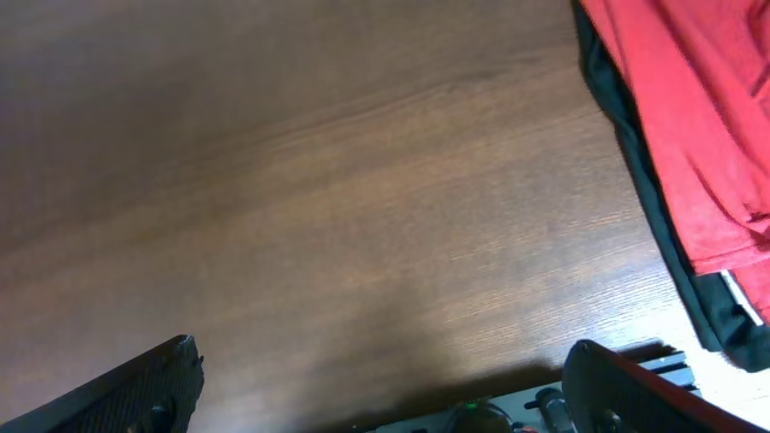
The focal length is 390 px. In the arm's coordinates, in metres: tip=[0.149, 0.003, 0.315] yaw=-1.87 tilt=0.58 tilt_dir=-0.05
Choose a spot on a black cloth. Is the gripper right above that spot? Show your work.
Black cloth: at (728, 332)
Going straight down, the gripper lands at: (432, 287)
Offset right in the picture ≈ 0.269 m
Offset up in the picture ≈ -0.037 m
Picture right, in the arm's axes = (cos(yaw), sin(yaw)) = (cos(-1.87), sin(-1.87)) = (-0.295, -0.956)
Picture up, in the arm's axes = (-sin(yaw), cos(yaw)) = (0.956, -0.295)
Move = offset right × picture right + offset up × picture up = 0.269 × (-0.295, -0.956) + (-0.037) × (0.956, -0.295) = (-0.115, -0.246) m
Goal = tip + move = (0.149, 0.003) + (-0.115, -0.246) = (0.034, -0.243) m
Distance to move = √((-0.115)² + (-0.246)²) = 0.272 m
Lined up (within 0.02 m)? 0.272 ≥ 0.02, so no
